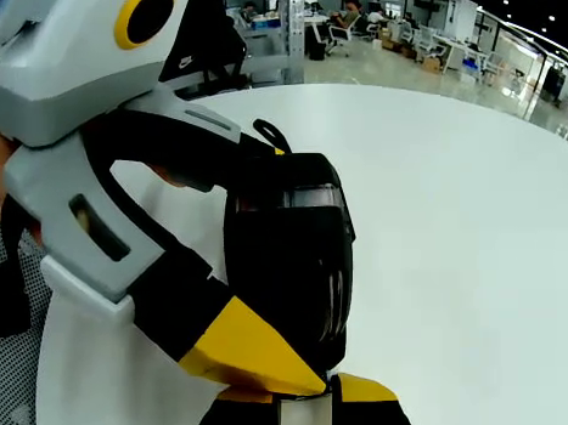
the surface at (356, 215)-the case at (290, 248) closer to camera = The case at (290, 248)
the surface at (377, 164)-the surface at (268, 344) closer to camera = The surface at (268, 344)
the surface at (427, 255)-the surface at (401, 360) closer to camera = The surface at (401, 360)
the surface at (434, 279) camera range = 0.144 m
camera range to the surface at (493, 339) = 0.109 m
